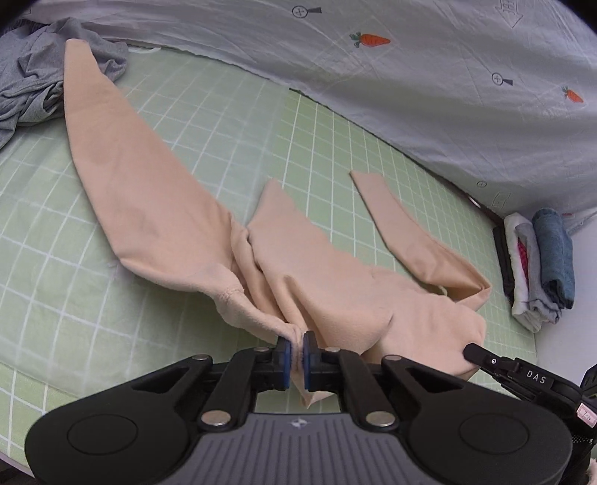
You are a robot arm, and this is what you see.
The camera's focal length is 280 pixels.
the spot at (x=252, y=424) range from camera ... 6 cm
the spot at (x=144, y=244) range from camera ... 21 cm
the spot at (x=216, y=398) range from camera ... 7 cm
the spot at (x=181, y=167) range from camera ... 27 cm
the spot at (x=77, y=188) range from camera ... 22 cm
the spot at (x=395, y=140) range from camera ... 55 cm
distance from camera to the spot at (x=310, y=74) ... 45 cm
